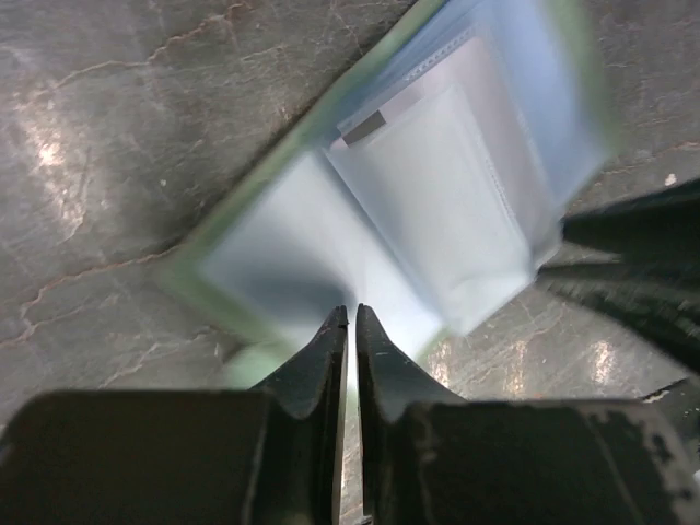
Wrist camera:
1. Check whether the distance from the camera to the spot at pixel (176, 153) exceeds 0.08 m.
yes
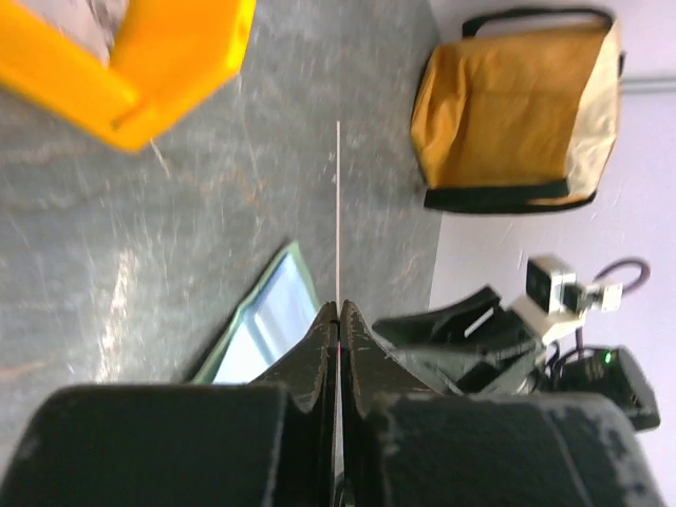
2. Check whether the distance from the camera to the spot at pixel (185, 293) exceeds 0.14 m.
yes
